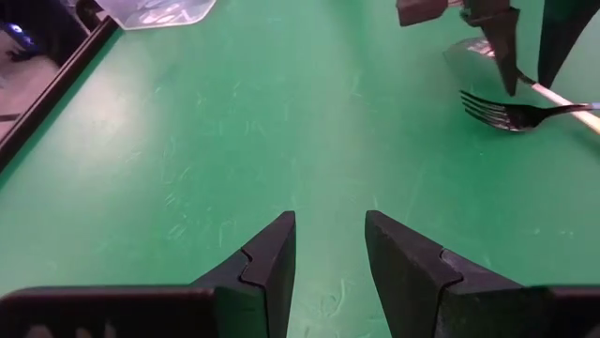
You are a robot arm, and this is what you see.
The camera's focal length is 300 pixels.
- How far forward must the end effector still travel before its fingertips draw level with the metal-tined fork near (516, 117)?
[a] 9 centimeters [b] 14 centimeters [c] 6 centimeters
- [b] 14 centimeters
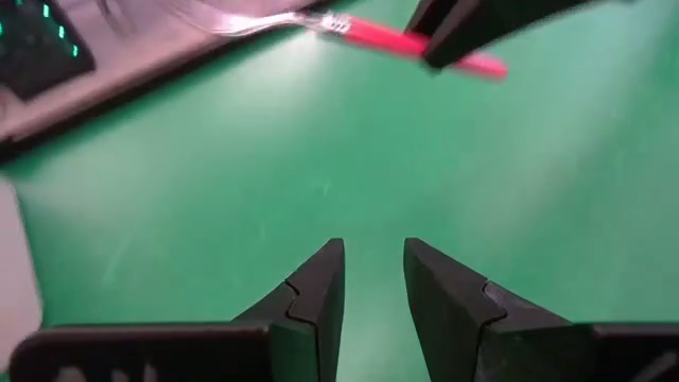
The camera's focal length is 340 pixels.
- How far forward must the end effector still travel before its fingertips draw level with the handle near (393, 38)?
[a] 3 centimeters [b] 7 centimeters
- [b] 7 centimeters
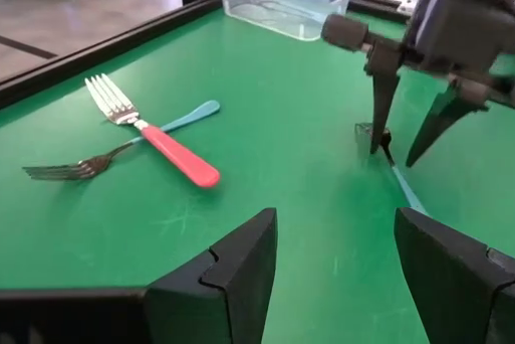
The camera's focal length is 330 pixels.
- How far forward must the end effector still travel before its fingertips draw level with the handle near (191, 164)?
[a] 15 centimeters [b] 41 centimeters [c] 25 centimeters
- [a] 15 centimeters
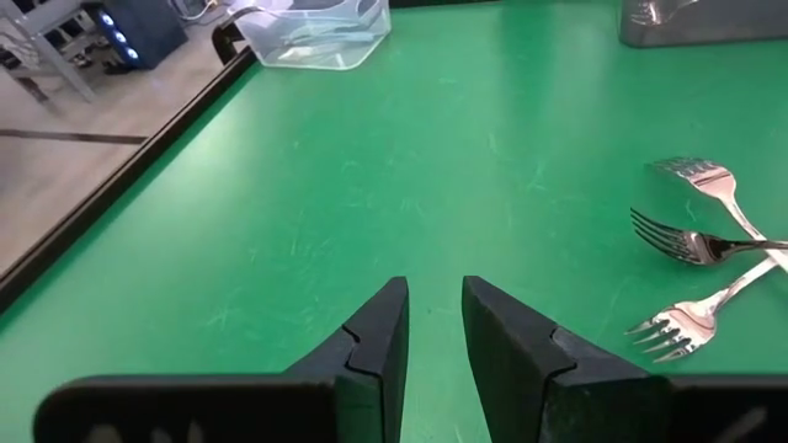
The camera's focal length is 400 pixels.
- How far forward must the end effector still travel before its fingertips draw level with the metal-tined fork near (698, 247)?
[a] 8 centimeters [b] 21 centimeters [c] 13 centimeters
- [c] 13 centimeters
